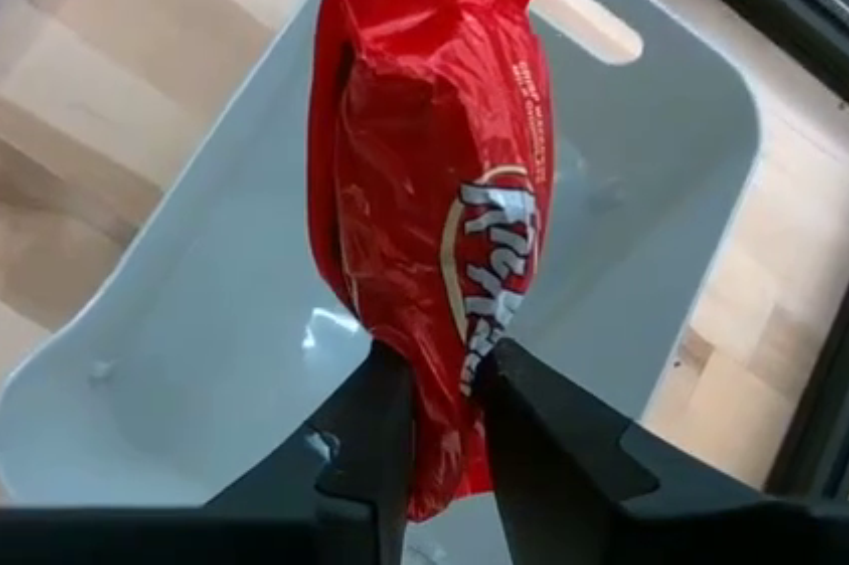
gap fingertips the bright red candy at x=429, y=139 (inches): 1.6
